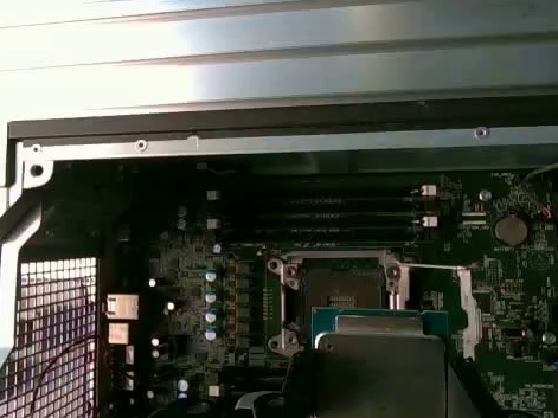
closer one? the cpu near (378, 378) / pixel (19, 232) The cpu near (378, 378)
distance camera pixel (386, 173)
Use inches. 12.8 inches
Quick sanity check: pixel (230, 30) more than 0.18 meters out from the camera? Yes
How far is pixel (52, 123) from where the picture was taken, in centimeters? 20.4 centimeters
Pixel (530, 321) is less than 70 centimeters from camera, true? Yes
